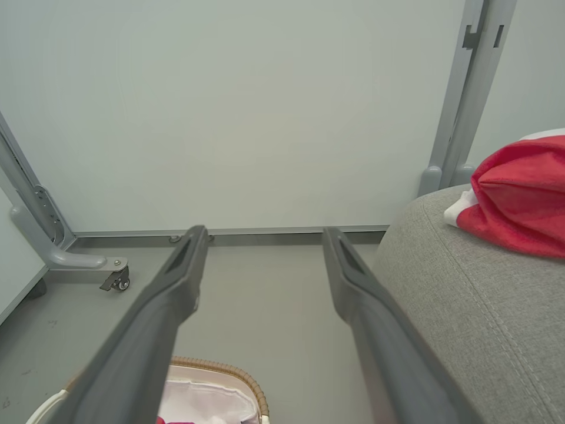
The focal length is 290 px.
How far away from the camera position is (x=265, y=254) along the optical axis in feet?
2.650

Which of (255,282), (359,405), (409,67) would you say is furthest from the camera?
(255,282)

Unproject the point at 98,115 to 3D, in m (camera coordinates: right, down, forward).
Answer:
(-0.410, -0.217, 0.601)

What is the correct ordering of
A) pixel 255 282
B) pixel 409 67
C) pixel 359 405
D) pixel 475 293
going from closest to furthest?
pixel 475 293, pixel 359 405, pixel 409 67, pixel 255 282

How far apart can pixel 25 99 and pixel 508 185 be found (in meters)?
0.864

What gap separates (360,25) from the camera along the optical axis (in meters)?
0.517

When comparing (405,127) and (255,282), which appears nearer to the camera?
(405,127)

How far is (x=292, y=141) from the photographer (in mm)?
638

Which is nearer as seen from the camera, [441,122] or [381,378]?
[381,378]

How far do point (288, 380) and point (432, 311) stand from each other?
1.116ft

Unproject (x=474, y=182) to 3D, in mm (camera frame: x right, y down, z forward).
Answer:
(193, -30, 306)

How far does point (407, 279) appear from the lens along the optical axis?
1.163 feet

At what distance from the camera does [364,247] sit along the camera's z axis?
0.818 m

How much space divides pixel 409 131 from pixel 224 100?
39.1 cm

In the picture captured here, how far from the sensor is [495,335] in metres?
0.244

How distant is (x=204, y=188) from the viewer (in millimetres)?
707

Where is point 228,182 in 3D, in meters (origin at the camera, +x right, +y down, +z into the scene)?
(-0.132, -0.071, 0.698)

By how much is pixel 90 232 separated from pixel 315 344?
0.698 meters

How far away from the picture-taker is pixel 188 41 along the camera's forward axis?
0.524 metres

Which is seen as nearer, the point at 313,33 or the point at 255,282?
the point at 313,33

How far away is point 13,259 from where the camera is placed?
1.935 ft

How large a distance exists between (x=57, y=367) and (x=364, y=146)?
0.810 meters

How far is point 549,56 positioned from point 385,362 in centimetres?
73.6
